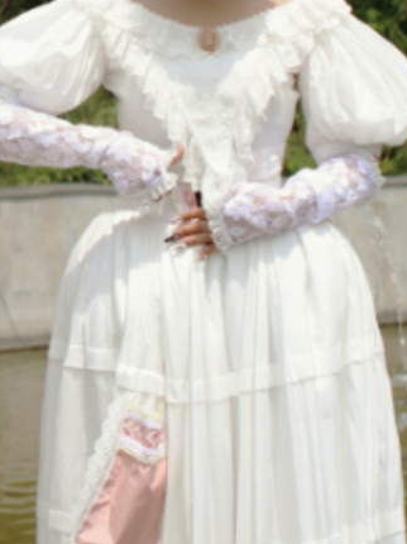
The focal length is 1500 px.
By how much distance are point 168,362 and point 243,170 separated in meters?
0.38

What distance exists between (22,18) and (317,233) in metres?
0.61

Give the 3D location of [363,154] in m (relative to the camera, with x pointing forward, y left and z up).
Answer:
(2.55, -0.27, 0.20)

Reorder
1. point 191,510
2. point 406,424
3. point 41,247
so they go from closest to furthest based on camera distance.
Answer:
point 191,510, point 406,424, point 41,247

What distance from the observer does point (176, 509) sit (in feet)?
7.60

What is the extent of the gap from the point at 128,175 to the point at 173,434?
1.39 feet

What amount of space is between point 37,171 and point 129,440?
11.5m

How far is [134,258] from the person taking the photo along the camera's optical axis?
95.1 inches

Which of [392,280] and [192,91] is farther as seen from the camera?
[392,280]

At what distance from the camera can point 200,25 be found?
2529 millimetres

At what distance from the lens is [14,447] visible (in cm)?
771

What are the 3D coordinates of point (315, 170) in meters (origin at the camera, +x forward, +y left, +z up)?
(2.46, -0.18, 0.17)

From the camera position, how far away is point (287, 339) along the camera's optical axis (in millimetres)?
2312

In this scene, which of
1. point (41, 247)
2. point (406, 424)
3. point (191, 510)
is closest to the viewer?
point (191, 510)

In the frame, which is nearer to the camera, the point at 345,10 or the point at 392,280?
the point at 345,10

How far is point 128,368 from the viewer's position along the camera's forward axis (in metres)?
2.34

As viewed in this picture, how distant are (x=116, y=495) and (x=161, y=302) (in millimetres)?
312

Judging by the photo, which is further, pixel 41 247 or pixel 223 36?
pixel 41 247

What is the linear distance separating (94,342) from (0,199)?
992cm

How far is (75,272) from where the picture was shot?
247 cm

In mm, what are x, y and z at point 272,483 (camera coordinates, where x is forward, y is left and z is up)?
(2291, -106, -326)

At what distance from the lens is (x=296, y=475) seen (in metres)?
2.27

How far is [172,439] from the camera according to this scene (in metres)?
2.33
